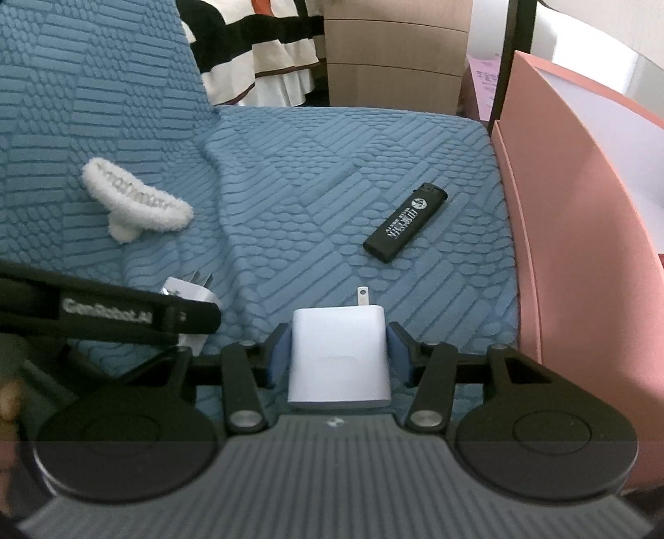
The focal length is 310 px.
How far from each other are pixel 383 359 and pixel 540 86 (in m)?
0.22

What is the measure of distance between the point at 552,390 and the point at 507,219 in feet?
0.67

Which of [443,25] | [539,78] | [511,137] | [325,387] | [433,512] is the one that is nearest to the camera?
[433,512]

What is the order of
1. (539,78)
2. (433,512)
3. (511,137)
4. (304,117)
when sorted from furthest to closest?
(304,117) → (511,137) → (539,78) → (433,512)

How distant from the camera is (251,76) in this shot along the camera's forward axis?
20.85 inches

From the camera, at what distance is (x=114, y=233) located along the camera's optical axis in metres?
0.23

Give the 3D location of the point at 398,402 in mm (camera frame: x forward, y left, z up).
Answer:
(145, -31, -75)

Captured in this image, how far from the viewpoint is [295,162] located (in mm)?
295

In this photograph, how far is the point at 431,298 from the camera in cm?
19.8

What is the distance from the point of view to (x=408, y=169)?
0.906 feet

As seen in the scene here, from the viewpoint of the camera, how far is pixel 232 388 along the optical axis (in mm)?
68

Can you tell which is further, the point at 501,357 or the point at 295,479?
the point at 501,357

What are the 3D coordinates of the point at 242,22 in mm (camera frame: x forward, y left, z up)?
(458, 191, 471)

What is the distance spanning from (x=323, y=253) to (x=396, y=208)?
0.224 feet

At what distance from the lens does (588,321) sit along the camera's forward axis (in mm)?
99

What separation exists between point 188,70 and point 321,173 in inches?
9.72

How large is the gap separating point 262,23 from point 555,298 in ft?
2.32

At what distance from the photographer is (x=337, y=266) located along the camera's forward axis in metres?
0.22

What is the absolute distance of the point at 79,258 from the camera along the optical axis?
0.683ft

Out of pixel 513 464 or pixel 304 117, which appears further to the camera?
pixel 304 117

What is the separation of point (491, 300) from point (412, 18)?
0.80 m

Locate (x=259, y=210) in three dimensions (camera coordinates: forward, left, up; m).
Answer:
(0.260, 0.068, 0.042)

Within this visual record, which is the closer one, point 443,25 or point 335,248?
point 335,248
